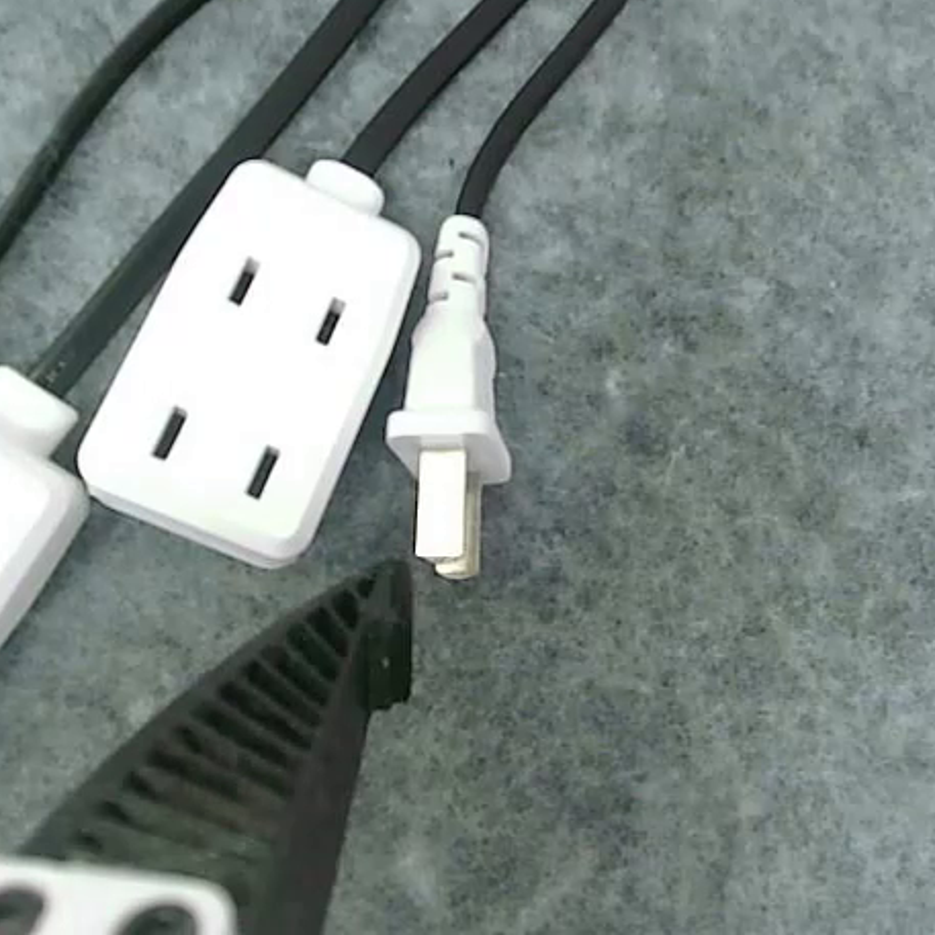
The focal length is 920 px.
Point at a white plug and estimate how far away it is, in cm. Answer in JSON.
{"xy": [447, 434], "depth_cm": 12.1}
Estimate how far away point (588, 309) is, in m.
0.149
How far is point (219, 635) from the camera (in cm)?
13.1
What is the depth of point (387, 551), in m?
0.137
